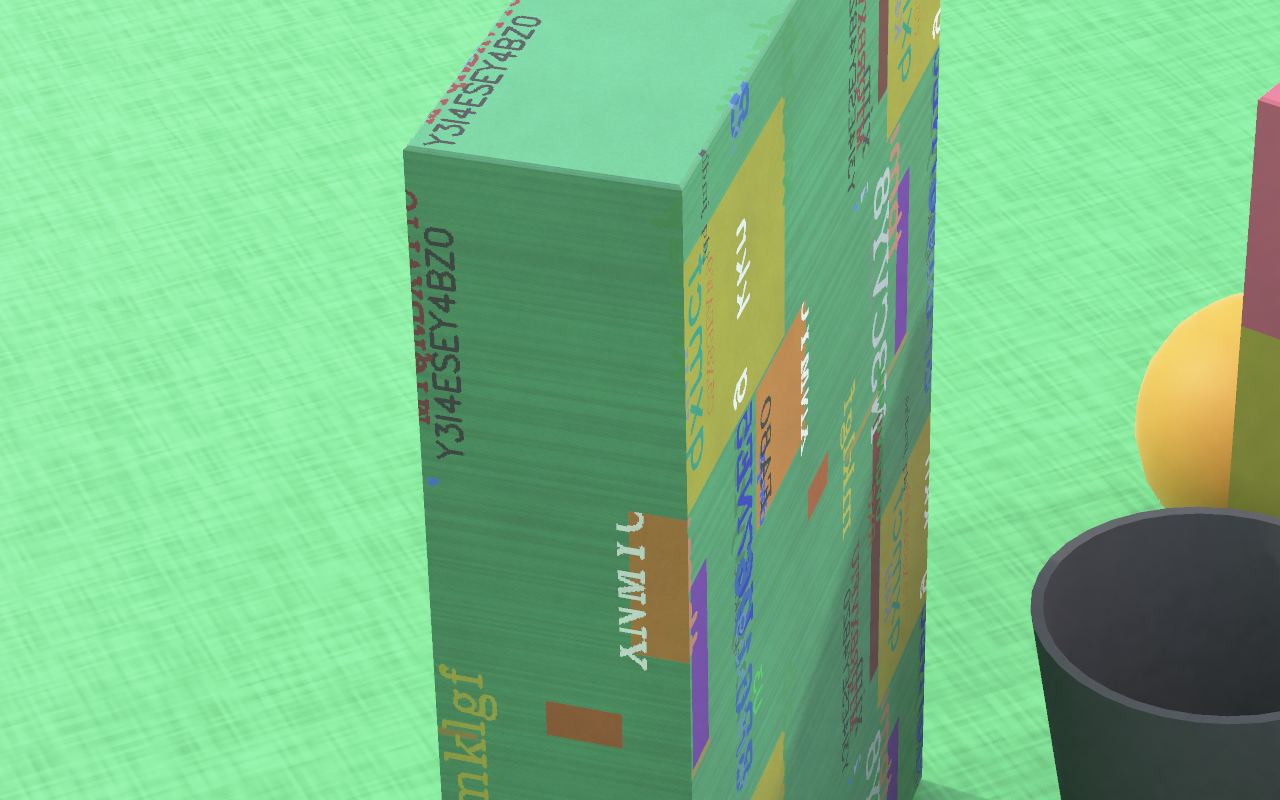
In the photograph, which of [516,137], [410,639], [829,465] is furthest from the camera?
[410,639]

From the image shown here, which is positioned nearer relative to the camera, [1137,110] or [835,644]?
[835,644]

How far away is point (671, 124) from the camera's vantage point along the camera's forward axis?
75.9cm

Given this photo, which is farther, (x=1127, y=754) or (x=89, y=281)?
(x=89, y=281)

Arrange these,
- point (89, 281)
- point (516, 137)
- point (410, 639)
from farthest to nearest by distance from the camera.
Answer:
1. point (89, 281)
2. point (410, 639)
3. point (516, 137)

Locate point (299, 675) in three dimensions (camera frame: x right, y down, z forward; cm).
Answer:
(-9.2, 7.5, 109.8)

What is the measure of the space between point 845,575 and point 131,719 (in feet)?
0.804

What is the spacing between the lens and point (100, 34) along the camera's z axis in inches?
55.30

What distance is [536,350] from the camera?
77.0 cm

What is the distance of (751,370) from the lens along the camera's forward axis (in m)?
0.811

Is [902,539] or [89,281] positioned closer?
[902,539]

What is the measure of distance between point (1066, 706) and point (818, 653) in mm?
86

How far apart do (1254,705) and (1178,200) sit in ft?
0.993

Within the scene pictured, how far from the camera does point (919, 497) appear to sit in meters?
0.995

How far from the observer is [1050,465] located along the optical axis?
3.853 feet

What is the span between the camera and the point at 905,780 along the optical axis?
3.394 feet

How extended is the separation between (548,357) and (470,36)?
25.22 inches

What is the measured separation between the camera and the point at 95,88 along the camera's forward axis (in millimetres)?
1373

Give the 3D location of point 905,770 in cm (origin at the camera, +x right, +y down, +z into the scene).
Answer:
(6.8, 9.4, 103.2)

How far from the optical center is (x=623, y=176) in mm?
743

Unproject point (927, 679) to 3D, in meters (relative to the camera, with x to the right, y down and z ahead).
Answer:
(0.077, 0.075, 1.091)

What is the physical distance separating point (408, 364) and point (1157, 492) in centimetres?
24.0

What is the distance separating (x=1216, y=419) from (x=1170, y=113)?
0.270 m
